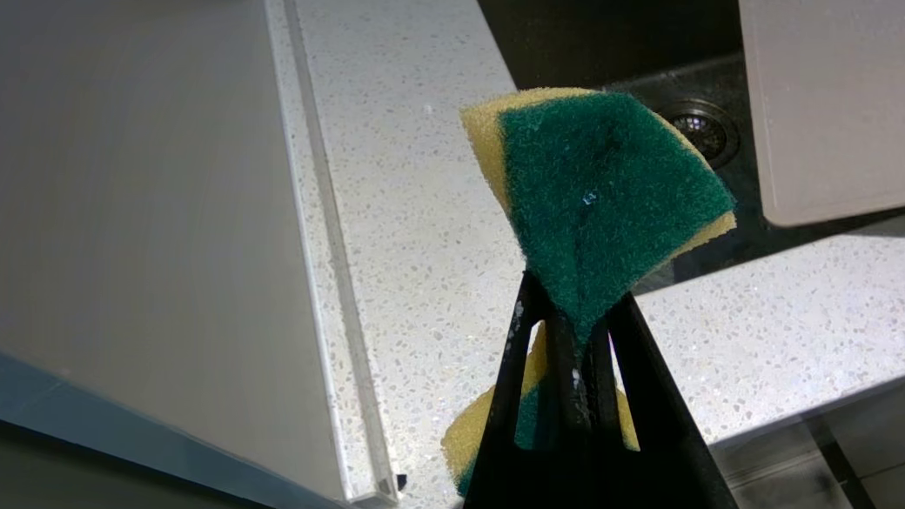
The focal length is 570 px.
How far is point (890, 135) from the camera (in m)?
0.323
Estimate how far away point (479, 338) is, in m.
0.343
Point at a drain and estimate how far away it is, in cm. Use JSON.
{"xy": [697, 117], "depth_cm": 72.2}
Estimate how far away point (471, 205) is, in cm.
39.1
